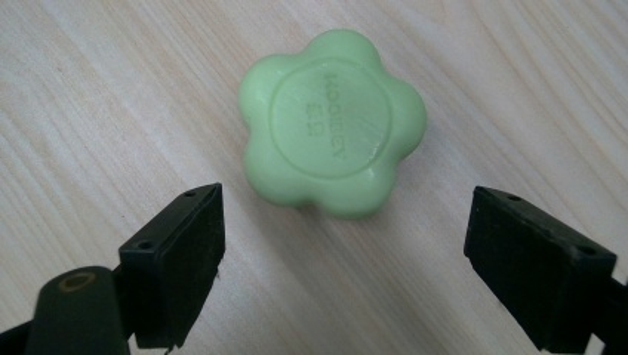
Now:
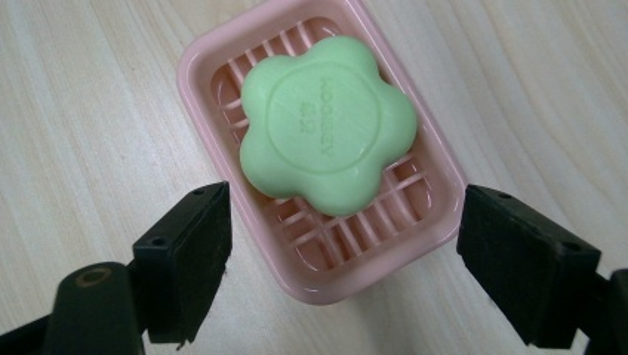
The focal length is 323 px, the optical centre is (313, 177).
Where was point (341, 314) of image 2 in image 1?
out of view
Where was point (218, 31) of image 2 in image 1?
out of view
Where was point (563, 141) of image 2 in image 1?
out of view
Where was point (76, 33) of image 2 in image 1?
out of view
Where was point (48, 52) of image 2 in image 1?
out of view
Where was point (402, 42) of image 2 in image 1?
out of view
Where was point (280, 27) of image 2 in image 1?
out of view
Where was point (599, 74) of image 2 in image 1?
out of view
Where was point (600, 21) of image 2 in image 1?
out of view
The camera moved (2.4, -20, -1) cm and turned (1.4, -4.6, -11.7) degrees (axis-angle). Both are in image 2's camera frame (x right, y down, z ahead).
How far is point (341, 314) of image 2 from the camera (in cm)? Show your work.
In image 1: out of view, so can't triangulate
Estimated depth ≈ 15.3 cm
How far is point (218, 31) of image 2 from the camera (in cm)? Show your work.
In image 1: out of view, so can't triangulate
Estimated depth ≈ 13.1 cm
